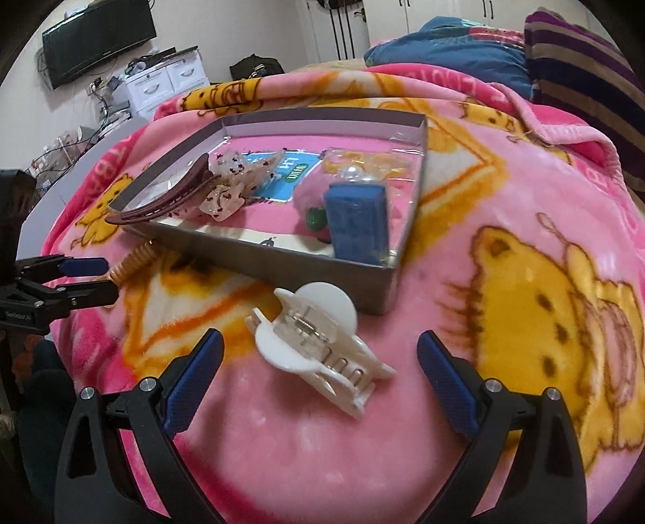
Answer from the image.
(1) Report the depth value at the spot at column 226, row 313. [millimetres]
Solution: The spot at column 226, row 313 sits about 143 mm away.
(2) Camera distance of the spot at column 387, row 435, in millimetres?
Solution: Estimated at 87 mm.
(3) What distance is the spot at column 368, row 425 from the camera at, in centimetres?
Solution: The depth is 9.2 cm.
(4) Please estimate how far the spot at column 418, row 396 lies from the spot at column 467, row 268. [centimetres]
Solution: About 8.7 cm.
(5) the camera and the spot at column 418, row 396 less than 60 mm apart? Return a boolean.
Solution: False
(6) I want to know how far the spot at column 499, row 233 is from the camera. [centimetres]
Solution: It's roughly 14.9 cm from the lens.
